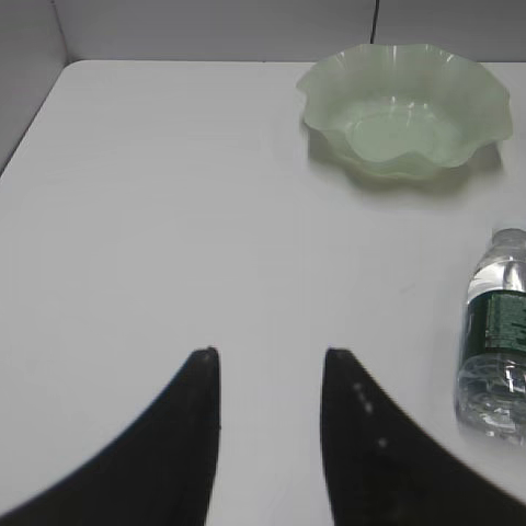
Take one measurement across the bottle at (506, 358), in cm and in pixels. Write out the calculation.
Actual span ≈ 16.4 cm
Edge pixels: (506, 228), (506, 441)
Span in the image = 441 − 228 = 213 px
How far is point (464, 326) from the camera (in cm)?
38.7
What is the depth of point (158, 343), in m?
0.42
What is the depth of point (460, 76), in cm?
59.3
